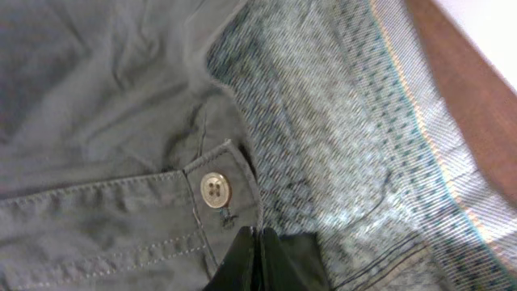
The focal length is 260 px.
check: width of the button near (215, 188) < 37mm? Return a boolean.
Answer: True
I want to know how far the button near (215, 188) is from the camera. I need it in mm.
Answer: 133
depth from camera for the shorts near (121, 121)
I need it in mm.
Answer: 140
